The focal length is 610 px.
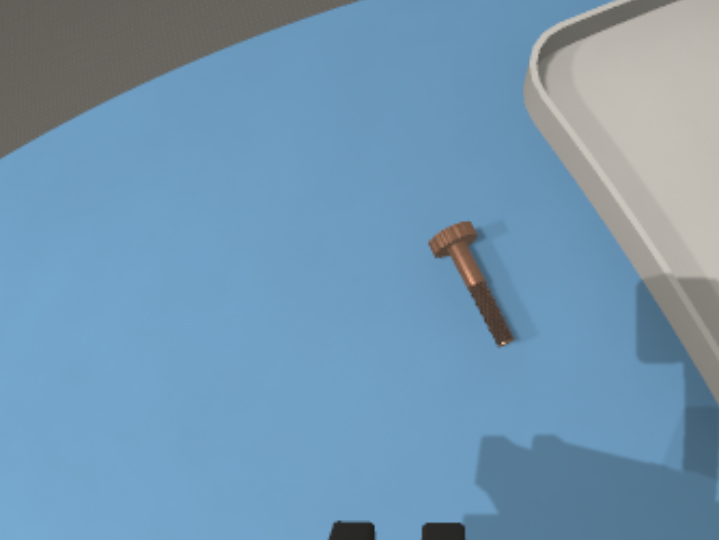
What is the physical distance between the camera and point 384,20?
28.4 cm

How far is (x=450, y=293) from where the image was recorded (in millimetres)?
243

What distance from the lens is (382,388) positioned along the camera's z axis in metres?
0.24

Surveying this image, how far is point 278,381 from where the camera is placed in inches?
9.52

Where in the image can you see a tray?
(713, 211)

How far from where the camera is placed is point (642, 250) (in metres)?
0.22

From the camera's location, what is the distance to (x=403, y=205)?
256 mm

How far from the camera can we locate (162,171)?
275 millimetres

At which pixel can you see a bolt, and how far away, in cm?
[457, 248], 23.4 cm
